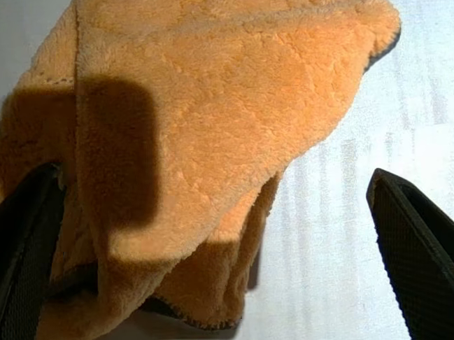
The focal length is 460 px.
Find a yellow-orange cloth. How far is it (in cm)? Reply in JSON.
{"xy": [209, 119], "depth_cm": 14.1}
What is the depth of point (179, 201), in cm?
14.0
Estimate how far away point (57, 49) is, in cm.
16.4
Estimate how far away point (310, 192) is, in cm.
22.5
